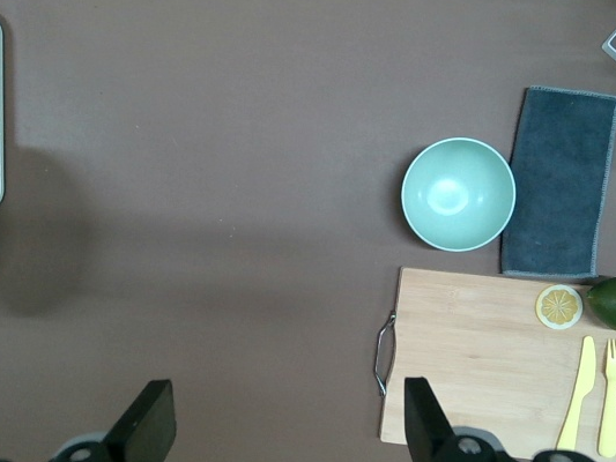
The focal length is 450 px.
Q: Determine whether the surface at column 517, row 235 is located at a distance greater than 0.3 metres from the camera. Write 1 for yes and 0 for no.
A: 1
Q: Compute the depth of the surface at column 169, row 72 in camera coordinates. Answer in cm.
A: about 57.5 centimetres
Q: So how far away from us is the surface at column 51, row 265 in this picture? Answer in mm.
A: about 608 millimetres
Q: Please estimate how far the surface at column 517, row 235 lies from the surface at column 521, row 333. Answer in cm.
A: about 12.7 centimetres
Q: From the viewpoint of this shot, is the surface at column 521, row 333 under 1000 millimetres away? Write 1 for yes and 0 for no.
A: 1
